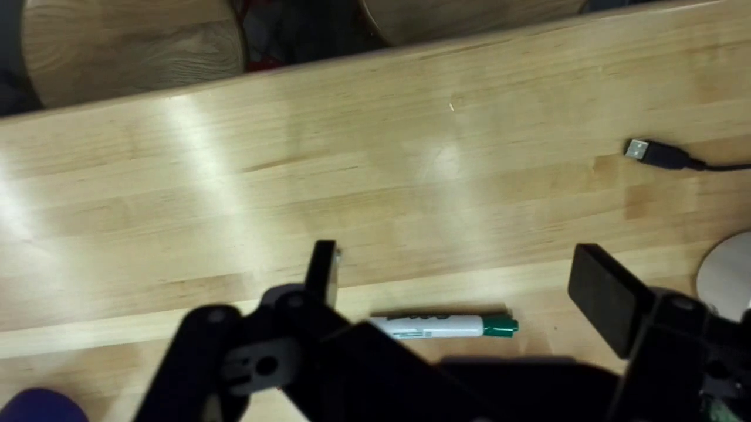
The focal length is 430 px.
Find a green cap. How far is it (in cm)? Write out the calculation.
Pixel: (499, 324)
Endpoints: (483, 325), (518, 325)
Size in pixels = 518 - 483 = 35 px
Actual size ≈ 2.7 cm
Distance from the camera = focal length · actual size / size in pixels = 430 · 2.7 / 35 = 33.2 cm
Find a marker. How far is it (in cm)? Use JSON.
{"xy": [418, 326], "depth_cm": 34.2}
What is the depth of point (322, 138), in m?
0.318
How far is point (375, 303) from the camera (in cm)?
35.8
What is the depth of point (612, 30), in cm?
28.6
